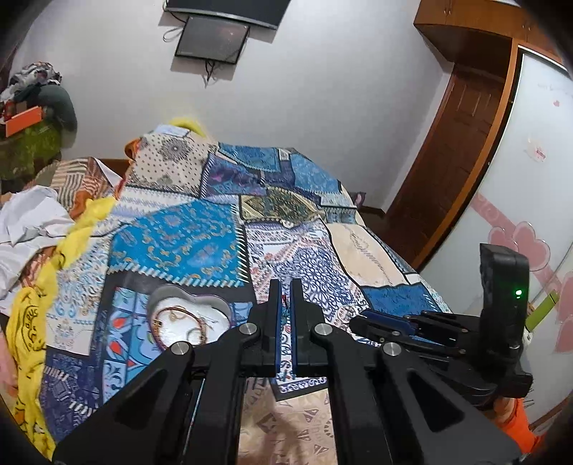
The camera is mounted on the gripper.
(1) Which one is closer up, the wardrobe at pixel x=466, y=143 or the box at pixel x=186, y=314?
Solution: box
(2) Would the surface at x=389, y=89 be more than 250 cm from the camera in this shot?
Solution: No.
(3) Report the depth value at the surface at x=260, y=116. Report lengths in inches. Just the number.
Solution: 53.9
